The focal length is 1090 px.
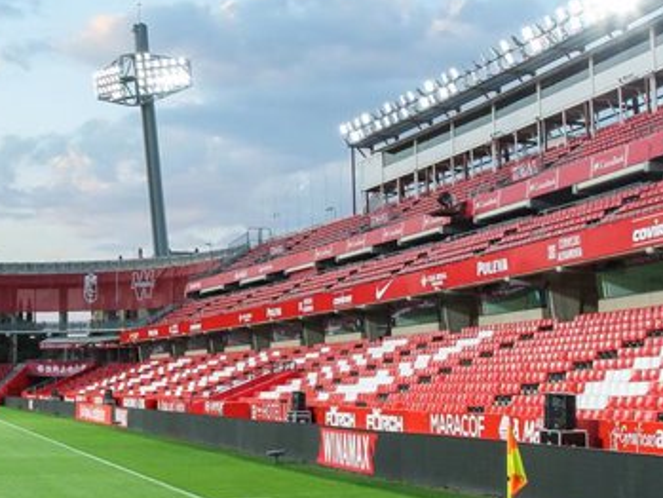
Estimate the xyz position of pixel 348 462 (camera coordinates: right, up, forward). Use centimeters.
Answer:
(37, -484, 2504)

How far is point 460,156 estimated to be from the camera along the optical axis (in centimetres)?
5781

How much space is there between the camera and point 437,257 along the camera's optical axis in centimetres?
4301

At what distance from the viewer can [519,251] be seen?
3257cm

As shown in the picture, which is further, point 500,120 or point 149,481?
point 500,120

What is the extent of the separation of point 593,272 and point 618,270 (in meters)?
1.70

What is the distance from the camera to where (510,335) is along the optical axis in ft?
108

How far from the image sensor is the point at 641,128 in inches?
1494

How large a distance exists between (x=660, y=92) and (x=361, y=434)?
25556 mm

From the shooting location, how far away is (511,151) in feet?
179

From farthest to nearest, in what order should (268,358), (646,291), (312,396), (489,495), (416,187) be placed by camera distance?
(416,187), (268,358), (312,396), (646,291), (489,495)

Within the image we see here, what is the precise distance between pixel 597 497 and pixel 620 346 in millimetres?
10257

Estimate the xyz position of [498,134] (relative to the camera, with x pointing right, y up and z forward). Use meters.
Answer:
(8.01, 5.55, 53.52)

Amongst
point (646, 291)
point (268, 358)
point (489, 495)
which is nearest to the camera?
point (489, 495)

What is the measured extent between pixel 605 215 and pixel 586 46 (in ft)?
51.9

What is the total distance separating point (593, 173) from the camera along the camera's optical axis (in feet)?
121

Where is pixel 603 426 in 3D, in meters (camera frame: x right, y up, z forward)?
(4.43, -2.91, 18.48)

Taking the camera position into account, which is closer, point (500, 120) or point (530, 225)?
point (530, 225)

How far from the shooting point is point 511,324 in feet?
113

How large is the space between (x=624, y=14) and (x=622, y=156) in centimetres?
989

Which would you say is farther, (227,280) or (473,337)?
(227,280)

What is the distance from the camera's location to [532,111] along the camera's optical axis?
168 ft

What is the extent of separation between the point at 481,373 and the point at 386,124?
3298 centimetres
